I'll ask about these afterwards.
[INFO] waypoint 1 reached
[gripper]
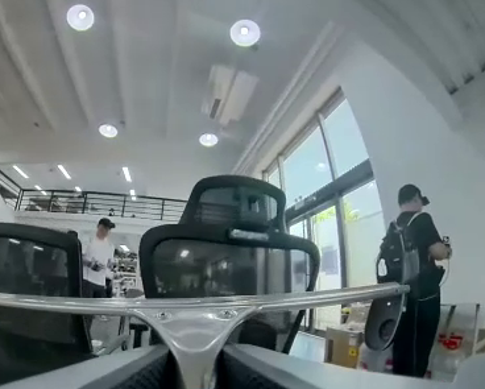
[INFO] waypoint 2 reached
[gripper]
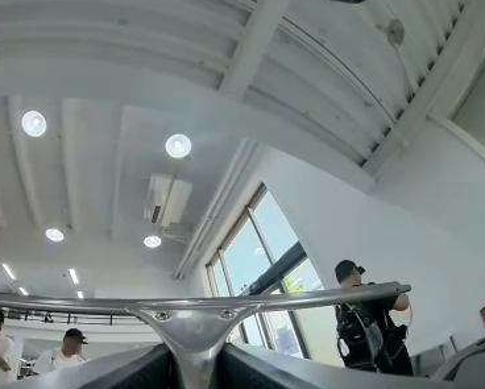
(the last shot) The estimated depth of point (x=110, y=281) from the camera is 4.57 metres.
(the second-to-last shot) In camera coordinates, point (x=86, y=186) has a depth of 5.03 metres.
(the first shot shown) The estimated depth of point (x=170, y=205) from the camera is 5.93 metres.
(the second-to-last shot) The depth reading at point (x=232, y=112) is 5.06 metres.
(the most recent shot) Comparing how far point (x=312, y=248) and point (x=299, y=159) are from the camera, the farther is point (x=312, y=248).
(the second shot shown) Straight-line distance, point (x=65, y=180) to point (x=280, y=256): 5.45 metres.
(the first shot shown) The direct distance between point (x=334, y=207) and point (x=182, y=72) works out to 4.38 metres.
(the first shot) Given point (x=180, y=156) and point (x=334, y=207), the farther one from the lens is point (x=180, y=156).
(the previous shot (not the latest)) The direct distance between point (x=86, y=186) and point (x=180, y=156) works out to 3.17 metres.
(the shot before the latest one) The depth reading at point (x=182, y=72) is 4.43 metres.
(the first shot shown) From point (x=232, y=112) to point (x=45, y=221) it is 5.65 metres.
